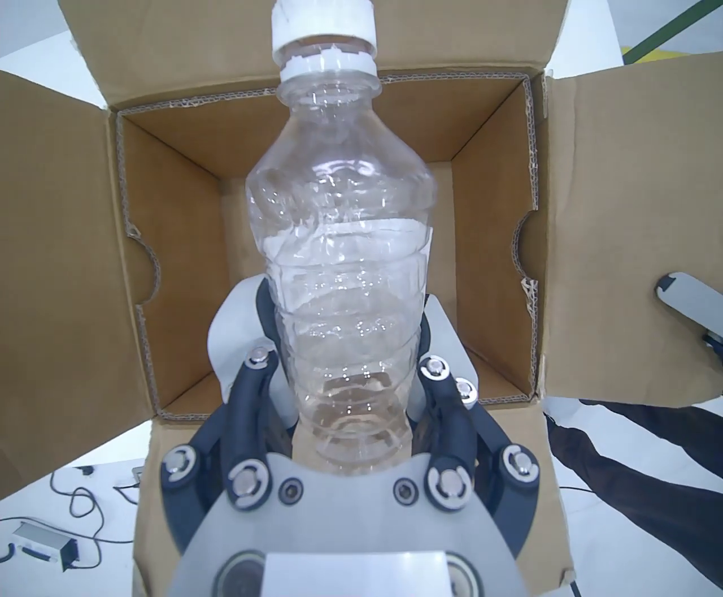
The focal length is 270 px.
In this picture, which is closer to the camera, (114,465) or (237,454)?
(237,454)

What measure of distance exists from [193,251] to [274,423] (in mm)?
234

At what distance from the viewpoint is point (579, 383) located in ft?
0.62

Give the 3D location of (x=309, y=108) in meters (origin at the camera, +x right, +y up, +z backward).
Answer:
(-0.013, 0.058, -0.079)

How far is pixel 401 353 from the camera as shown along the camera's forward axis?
3.85 inches

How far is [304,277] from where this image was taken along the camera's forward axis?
83 millimetres

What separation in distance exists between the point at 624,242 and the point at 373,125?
7.15 inches

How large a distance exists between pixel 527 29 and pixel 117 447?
0.62 meters

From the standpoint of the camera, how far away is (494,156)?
0.715 ft

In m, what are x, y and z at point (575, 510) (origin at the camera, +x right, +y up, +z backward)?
(1.039, -0.970, -1.143)

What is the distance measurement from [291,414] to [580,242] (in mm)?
201

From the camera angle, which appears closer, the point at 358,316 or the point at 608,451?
the point at 358,316

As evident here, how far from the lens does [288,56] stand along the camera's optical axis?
2.99 inches

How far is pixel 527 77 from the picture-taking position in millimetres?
163

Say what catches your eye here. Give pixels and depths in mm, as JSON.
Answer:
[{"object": "bottle", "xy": [340, 254], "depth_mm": 80}]

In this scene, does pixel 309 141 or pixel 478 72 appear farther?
pixel 478 72

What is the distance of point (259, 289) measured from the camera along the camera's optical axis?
0.371 ft

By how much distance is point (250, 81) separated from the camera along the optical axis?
16.5 cm
